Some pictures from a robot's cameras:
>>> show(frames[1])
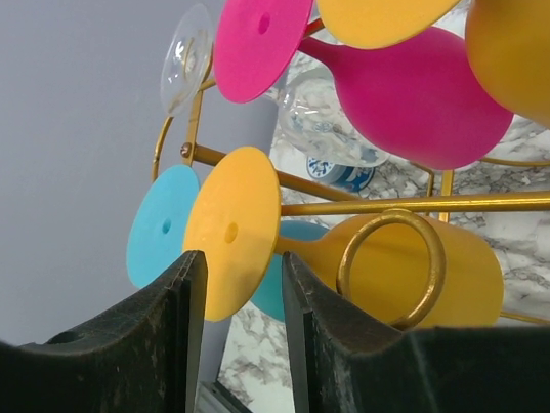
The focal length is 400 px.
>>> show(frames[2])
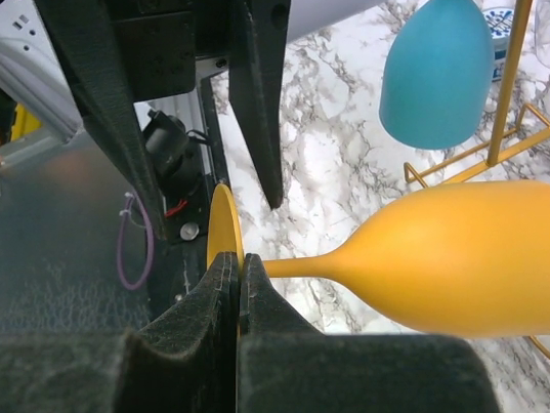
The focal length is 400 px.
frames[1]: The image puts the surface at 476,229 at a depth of 0.434 m.
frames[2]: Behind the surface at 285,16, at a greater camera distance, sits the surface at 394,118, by 0.176 m.
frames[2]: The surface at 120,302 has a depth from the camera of 0.570 m.
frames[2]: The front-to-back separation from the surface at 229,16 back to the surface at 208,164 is 0.481 m.
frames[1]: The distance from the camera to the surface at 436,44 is 0.221 m.
